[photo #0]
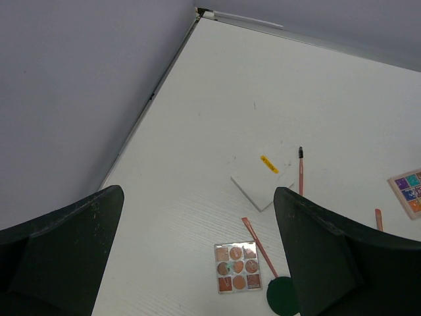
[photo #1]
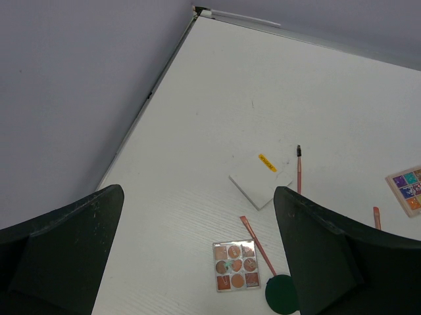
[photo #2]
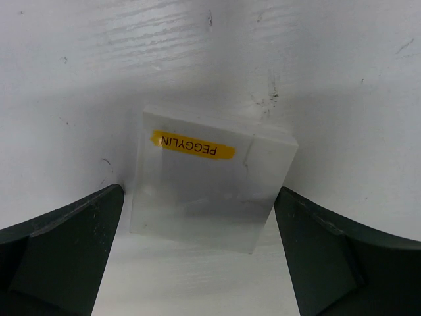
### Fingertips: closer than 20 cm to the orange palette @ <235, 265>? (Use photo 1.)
No

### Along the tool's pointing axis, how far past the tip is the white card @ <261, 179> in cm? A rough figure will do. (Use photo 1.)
About 17 cm

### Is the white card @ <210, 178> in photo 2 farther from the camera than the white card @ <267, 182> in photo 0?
No

